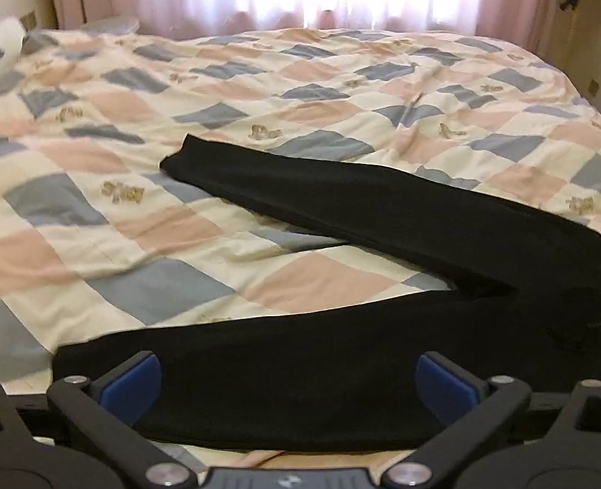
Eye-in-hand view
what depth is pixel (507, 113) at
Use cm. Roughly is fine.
98
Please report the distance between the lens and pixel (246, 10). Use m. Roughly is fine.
1.77
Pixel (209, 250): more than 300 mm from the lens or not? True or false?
true
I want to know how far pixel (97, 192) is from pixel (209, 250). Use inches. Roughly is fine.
10
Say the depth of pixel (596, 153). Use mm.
810
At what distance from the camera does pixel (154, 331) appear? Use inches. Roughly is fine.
20
